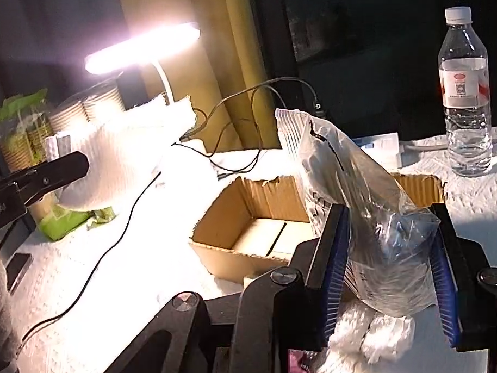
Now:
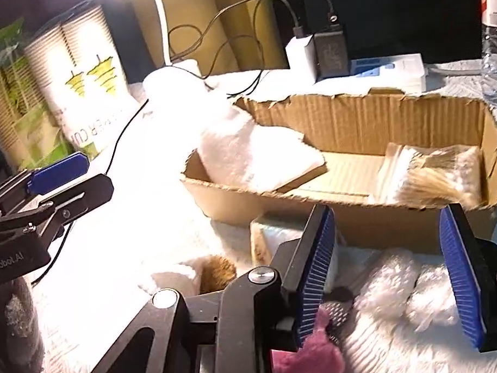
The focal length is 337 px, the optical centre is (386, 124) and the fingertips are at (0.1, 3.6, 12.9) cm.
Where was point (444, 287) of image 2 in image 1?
[389, 328]
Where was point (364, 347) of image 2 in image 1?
out of view
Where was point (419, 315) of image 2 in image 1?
[370, 350]
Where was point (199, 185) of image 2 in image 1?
[204, 248]
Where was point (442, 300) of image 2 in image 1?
[388, 338]
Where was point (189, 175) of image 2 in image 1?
[196, 239]
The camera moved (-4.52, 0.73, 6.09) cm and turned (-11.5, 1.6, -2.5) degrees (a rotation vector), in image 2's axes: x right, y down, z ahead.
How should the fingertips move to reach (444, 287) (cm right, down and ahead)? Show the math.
In image 1: (389, 328)
Lens distortion: too large to triangulate
Depth ≈ 18.6 cm
Right of the camera ≈ 3.5 cm
Down from the camera ≈ 9.9 cm
Offset = (right, down, depth) − fingertips = (3.5, 9.9, 18.6) − (0.1, 3.6, 12.9) = (3.4, 6.3, 5.7) cm
If I closed now, would that point be between the fingertips? no
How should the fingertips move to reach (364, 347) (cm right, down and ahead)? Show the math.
In image 1: out of view, so can't triangulate
Depth ≈ 18.9 cm
Right of the camera ≈ -1.5 cm
Down from the camera ≈ 14.9 cm
Offset = (right, down, depth) − fingertips = (-1.5, 14.9, 18.9) − (0.1, 3.6, 12.9) = (-1.6, 11.3, 6.0) cm
If I closed now, would that point be between the fingertips? no
